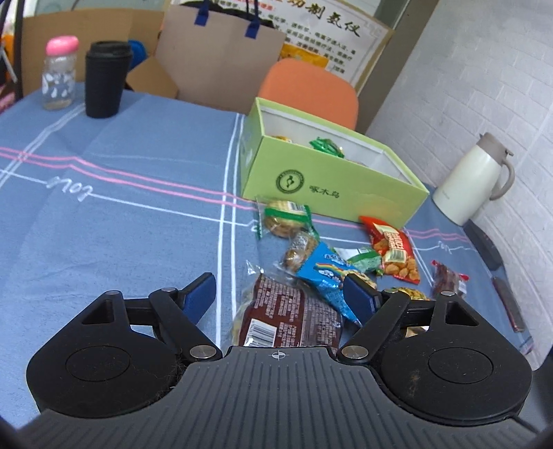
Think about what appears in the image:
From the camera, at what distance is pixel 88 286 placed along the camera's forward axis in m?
0.161

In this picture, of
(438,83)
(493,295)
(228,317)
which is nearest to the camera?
(228,317)

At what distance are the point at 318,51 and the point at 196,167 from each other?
37.50 inches

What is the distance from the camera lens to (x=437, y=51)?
0.786 meters

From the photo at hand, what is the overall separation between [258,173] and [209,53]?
67.3 centimetres

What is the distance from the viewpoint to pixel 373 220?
373 millimetres

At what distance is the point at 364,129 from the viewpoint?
4.093 feet

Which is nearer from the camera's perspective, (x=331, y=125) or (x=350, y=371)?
(x=350, y=371)

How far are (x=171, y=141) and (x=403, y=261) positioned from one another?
377mm

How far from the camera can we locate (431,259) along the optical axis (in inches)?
15.65

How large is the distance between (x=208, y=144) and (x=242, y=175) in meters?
0.106

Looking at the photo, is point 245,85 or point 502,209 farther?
point 245,85

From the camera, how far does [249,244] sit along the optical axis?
0.888ft

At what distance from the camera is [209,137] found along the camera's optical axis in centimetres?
40.6

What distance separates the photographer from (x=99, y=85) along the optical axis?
28.9cm

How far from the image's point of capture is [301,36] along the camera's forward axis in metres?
0.905

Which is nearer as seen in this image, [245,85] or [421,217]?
[421,217]

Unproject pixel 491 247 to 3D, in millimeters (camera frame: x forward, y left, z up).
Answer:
(521, -561, -82)

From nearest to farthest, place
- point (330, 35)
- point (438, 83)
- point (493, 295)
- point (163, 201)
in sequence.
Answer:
point (163, 201) < point (493, 295) < point (438, 83) < point (330, 35)

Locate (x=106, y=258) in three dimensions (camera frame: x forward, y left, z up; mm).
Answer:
(187, 155, -36)

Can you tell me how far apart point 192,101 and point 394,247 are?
801 millimetres

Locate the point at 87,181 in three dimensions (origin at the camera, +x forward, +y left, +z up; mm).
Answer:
(233, 225, 41)

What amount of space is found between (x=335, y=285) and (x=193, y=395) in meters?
0.182
